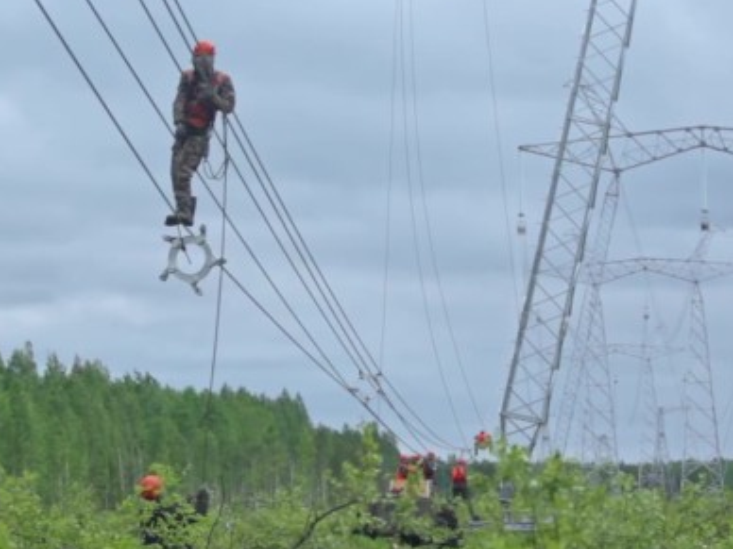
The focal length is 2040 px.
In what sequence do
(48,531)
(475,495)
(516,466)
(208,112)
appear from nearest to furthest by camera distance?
(516,466), (475,495), (208,112), (48,531)

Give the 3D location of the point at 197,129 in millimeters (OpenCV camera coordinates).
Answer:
(-1634, -1406, 19707)

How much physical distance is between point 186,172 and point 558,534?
8675mm

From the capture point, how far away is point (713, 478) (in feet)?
128

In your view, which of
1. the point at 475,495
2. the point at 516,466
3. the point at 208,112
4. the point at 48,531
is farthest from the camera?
the point at 48,531

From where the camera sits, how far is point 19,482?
23.8 meters

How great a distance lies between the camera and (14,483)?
2410 cm

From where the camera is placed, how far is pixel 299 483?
1130 inches

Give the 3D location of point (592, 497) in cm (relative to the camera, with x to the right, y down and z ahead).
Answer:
(138, 136, 1250)

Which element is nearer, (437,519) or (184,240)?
(184,240)

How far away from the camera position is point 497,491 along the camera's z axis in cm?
1357

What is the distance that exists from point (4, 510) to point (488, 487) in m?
11.2

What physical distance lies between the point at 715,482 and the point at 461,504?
85.8 feet

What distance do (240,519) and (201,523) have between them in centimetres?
392

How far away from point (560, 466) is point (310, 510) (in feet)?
38.4

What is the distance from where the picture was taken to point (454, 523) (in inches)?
1022

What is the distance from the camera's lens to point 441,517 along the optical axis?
86.4ft

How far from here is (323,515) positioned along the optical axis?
19.9 metres

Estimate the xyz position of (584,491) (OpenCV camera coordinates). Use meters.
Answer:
(1.34, 1.34, 12.58)

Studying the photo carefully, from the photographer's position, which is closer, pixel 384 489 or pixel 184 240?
pixel 184 240

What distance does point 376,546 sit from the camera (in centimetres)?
2195

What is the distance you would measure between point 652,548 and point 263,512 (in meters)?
7.55
